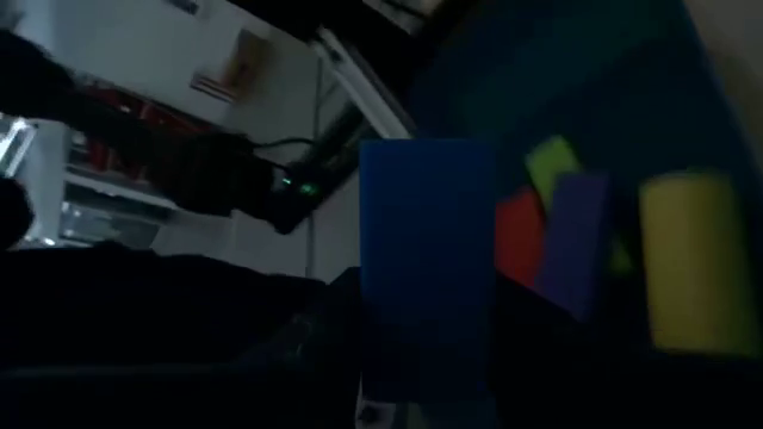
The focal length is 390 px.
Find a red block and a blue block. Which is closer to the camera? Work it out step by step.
Red block: pixel (519, 240), depth ≈ 19.2 cm
Blue block: pixel (428, 268), depth ≈ 8.6 cm
Compare the depths: 8.6 < 19.2
Closer: blue block
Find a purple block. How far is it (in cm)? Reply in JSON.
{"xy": [578, 240], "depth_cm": 15.9}
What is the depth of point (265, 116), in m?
3.687
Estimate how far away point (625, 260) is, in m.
0.159
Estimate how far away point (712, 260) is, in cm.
12.4
